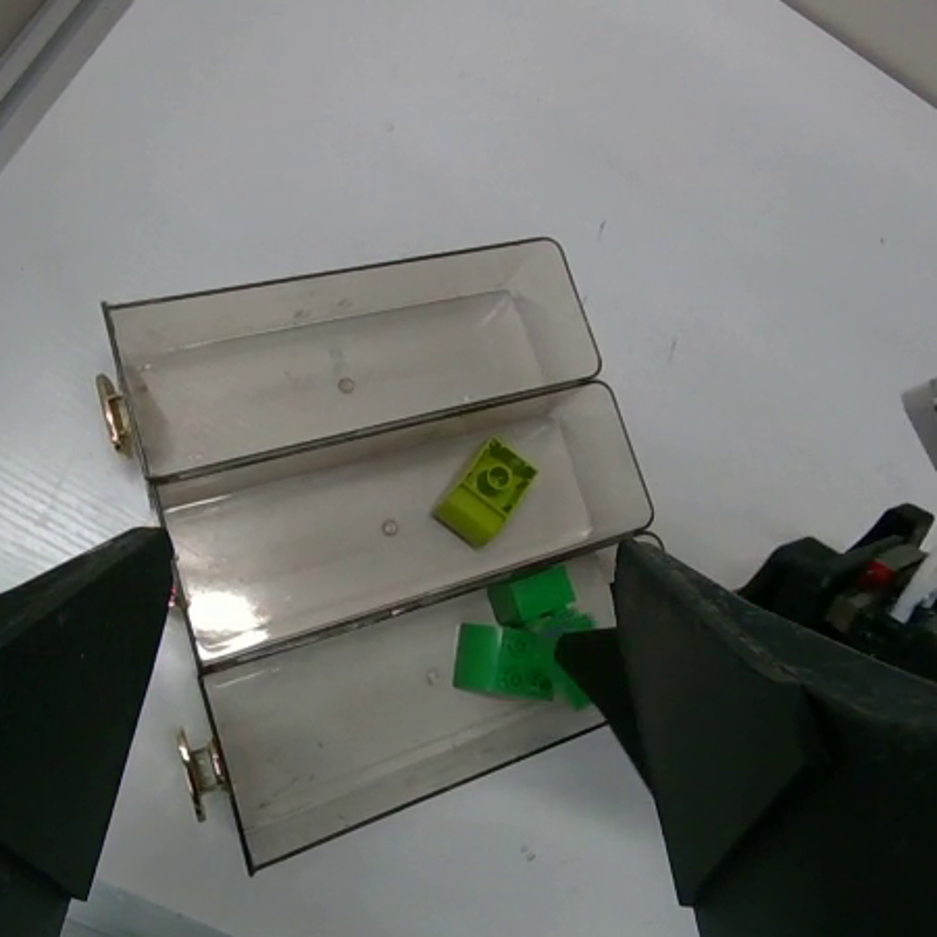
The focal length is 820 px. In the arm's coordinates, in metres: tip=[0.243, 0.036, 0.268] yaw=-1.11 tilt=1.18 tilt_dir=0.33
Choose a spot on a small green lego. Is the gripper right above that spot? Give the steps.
Small green lego: at (488, 494)
Going straight down, the gripper lands at: (242, 639)
Offset right in the image ~ 0.118 m
Offset up in the image ~ 0.075 m
Image right, in the arm's axes = (cos(yaw), sin(yaw)) = (cos(-1.11), sin(-1.11)) = (0.445, -0.896)
Image up, in the arm's axes = (-sin(yaw), cos(yaw)) = (0.896, 0.445)
Move = offset right * image right + offset up * image up = 0.118 * (0.445, -0.896) + 0.075 * (0.896, 0.445) = (0.120, -0.072) m
Target = tip + move = (0.243, 0.036) + (0.120, -0.072) = (0.363, -0.036) m
Distance to move = sqrt(0.120**2 + (-0.072)**2) = 0.140 m
Lined up (within 0.02 m)? 0.140 >= 0.02, so no
